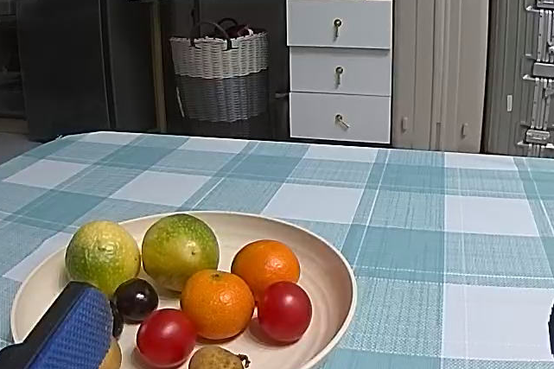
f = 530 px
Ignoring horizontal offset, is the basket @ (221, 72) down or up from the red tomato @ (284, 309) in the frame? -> up
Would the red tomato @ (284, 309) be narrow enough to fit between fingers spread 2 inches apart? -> Yep.
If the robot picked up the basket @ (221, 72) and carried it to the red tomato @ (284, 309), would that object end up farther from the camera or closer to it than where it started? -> closer
